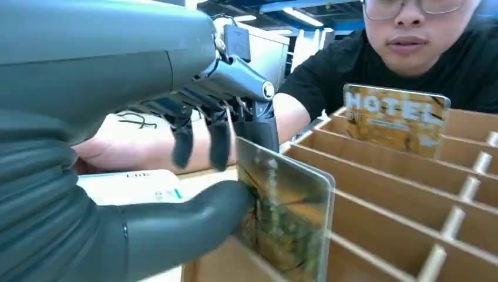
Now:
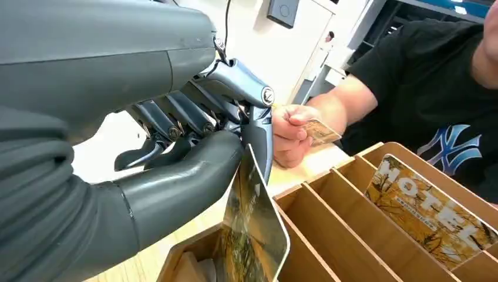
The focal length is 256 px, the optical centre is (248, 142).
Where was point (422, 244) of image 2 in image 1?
[406, 149]
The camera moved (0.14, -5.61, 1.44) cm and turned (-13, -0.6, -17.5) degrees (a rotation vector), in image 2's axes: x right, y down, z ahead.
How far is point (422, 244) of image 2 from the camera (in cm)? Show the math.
In image 1: (406, 149)
Lens distortion: small
With the camera's turn undone = (406, 149) rotated by (13, 0.6, 17.5) degrees = (409, 139)
Shift in y = 139 - 244 = -105 px
Pixels from centre = 139 - 142 = -3 px
Depth = (focal length * move down - pixels from centre * move ahead) / shift = (256 * (-5.61) - (-3) * 1.44) / (-105) = (-1436.16 - (-4.32)) / (-105) = -1431.84 / (-105) = 13.6 cm
